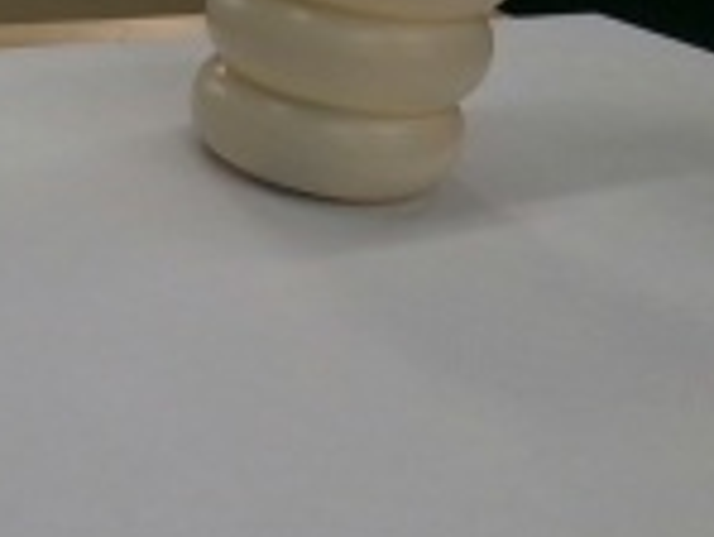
Between the surface at (189, 285) and the cream holder at (357, 31), the more distant from the lens is the cream holder at (357, 31).
The surface at (318, 333) lies at a distance from the cream holder at (357, 31) of about 11.1 cm.
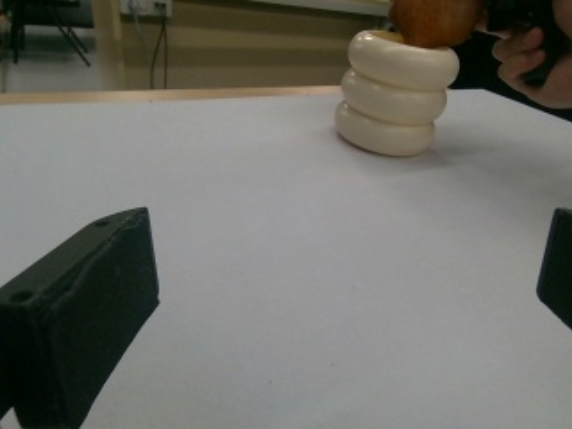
Between the surface at (243, 143) and the surface at (65, 199), the more distant from the lens is the surface at (243, 143).
The surface at (8, 235) lies at a distance from the cup at (395, 95) of about 30.0 cm.
